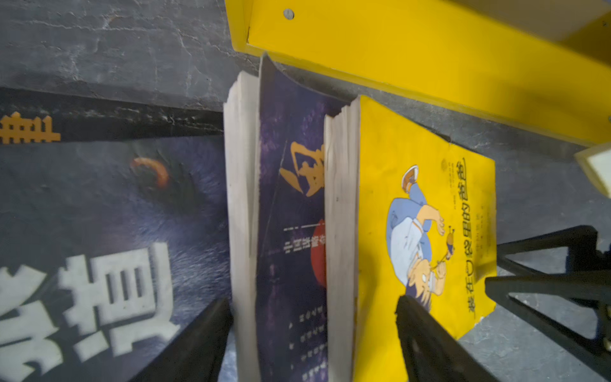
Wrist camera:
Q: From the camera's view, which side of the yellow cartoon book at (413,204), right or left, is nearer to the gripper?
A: left
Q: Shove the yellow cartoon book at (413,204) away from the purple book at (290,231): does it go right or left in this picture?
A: right
